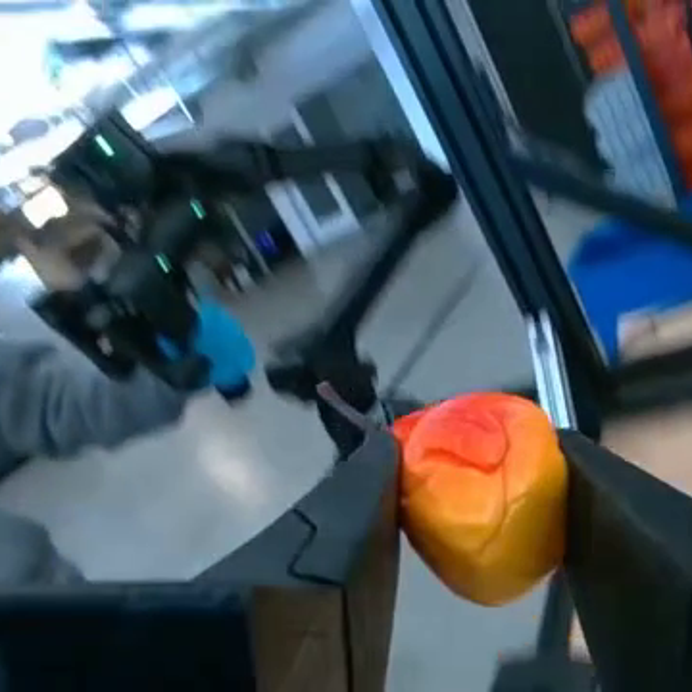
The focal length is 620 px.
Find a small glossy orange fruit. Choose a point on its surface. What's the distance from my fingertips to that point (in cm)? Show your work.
Where the fingertips would meet: at (472, 455), depth ≈ 10.9 cm
Small glossy orange fruit: at (481, 494), depth ≈ 9.0 cm
Ahead = object depth - fingertip depth = 9.0 - 10.9 = -1.9 cm
Right of the fingertips ≈ -0.1 cm
Down from the fingertips ≈ 0.3 cm
Straight-line distance = √(ahead² + right² + down²) = √((-1.9)² + (-0.1)² + 0.3²) = 1.9 cm
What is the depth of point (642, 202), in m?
0.419
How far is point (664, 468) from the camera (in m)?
0.429
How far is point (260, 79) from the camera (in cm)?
486.0
